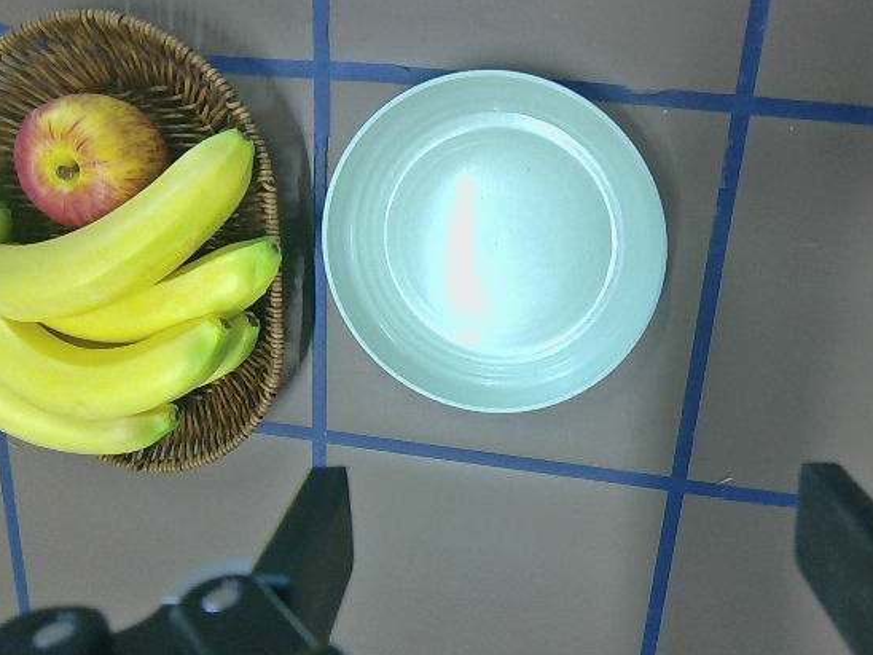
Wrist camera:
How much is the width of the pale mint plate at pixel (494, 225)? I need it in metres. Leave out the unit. 0.195
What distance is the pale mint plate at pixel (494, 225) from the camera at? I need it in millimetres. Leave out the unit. 434
